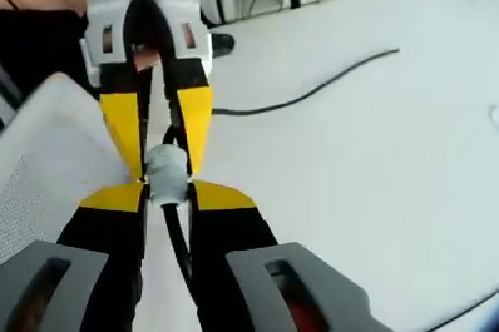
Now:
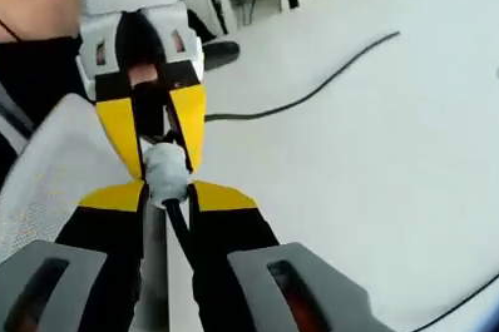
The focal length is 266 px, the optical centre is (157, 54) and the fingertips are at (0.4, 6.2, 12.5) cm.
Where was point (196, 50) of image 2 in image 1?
[207, 48]
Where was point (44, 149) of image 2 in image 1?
[31, 124]
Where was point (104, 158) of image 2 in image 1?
[91, 139]
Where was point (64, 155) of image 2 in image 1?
[51, 132]
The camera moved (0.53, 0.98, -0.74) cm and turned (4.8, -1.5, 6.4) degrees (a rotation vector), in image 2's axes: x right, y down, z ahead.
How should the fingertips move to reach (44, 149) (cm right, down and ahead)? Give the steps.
In image 1: (31, 124)
Lens distortion: too large to triangulate
Depth ≈ 27.9 cm
Right of the camera ≈ -13.4 cm
Down from the camera ≈ 11.3 cm
From the fingertips = (right, down, depth) - fingertips = (-13.4, 11.3, 27.9) - (0.4, 6.2, 12.5) = (-13.8, 5.1, 15.4) cm
Would closing now pinch that exact spot? no
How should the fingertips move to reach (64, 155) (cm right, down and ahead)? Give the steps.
In image 1: (51, 132)
Lens distortion: too large to triangulate
Depth ≈ 29.6 cm
Right of the camera ≈ -11.5 cm
Down from the camera ≈ 12.5 cm
From the fingertips = (right, down, depth) - fingertips = (-11.5, 12.5, 29.6) - (0.4, 6.2, 12.5) = (-11.9, 6.3, 17.1) cm
Would closing now pinch that exact spot? no
